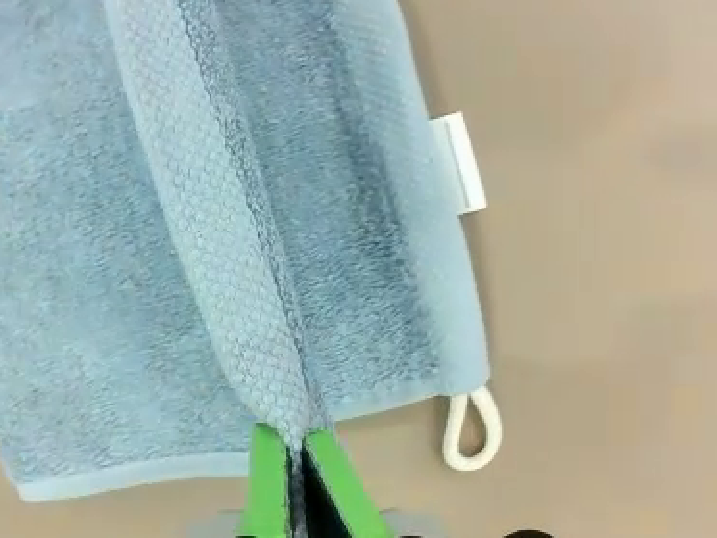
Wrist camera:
[request] depth of the spot at pixel (589, 260)
(in meters) Tell me briefly.
[reply] It's roughly 0.215 m from the lens.
[request] How far does the spot at pixel (52, 360) lie from the point of view of this shot (meters)? Tell me briefly.
[reply] Somewhere near 0.223 m.
[request] What's the range from the camera to the spot at pixel (445, 221) (meters)? Tell me briefly.
[reply] Its depth is about 0.211 m.
[request] Guess how far the spot at pixel (512, 208) is from the lens. (in meters) Tell me briefly.
[reply] About 0.213 m.
[request] How far from the camera would you say the spot at pixel (594, 179) is (meters)? Tell me briefly.
[reply] Estimated at 0.210 m.
[request] How far is the spot at pixel (320, 204) from me, looking through this camera (meters)? Tell me briefly.
[reply] The spot at pixel (320, 204) sits about 0.211 m away.
[request] Next, the distance between the spot at pixel (594, 179) and the spot at pixel (445, 221). (in meters) Tell me briefly.
[reply] About 0.050 m.
[request] What depth would a depth sensor at the camera report for the spot at pixel (75, 490) (meters)? Tell me briefly.
[reply] Roughly 0.232 m.
